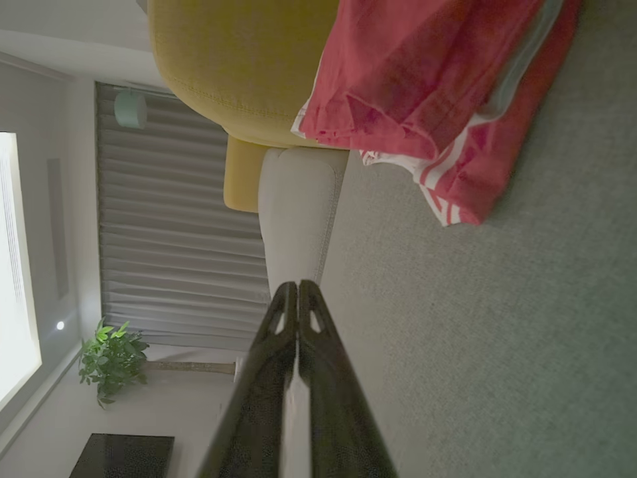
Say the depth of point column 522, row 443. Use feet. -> Roughly 0.4 ft from the viewpoint.
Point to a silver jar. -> I don't see the silver jar anywhere in the frame.
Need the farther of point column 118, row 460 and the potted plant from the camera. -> The potted plant is farther.
